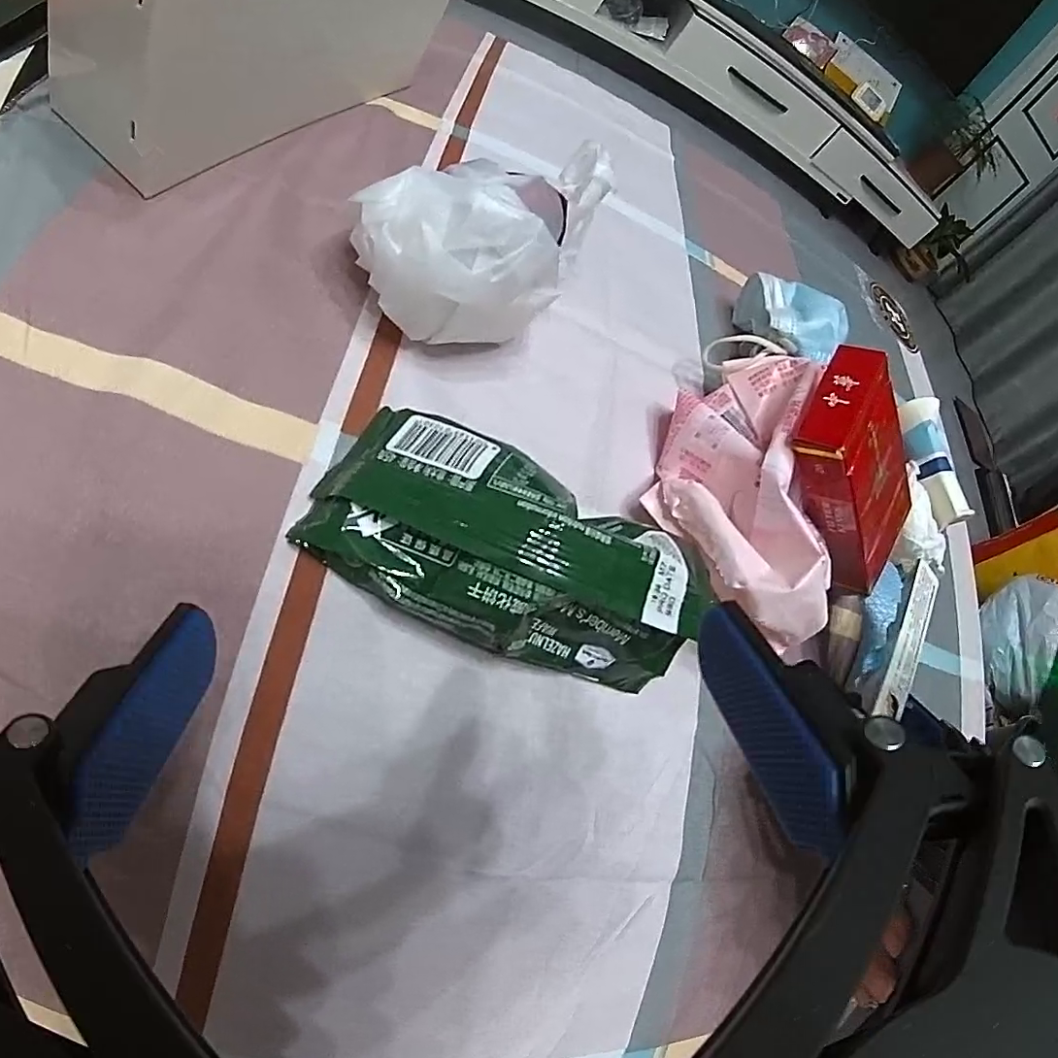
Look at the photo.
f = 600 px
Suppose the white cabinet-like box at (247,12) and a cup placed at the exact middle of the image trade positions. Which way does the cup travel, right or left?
left
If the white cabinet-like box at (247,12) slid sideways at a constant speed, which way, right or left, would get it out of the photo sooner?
left
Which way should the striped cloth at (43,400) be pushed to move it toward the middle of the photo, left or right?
right
